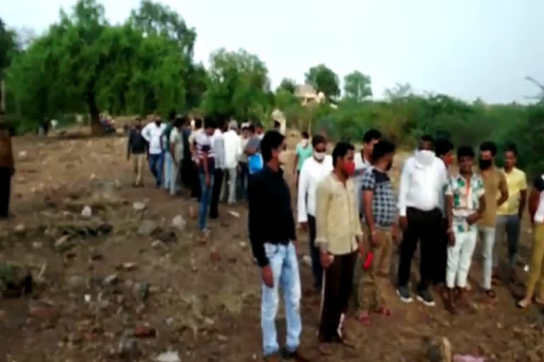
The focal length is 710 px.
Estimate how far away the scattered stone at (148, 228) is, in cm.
1035.2
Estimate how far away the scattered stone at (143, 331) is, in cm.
642.0
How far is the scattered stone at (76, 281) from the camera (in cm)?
783.6
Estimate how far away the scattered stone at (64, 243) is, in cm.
946.1
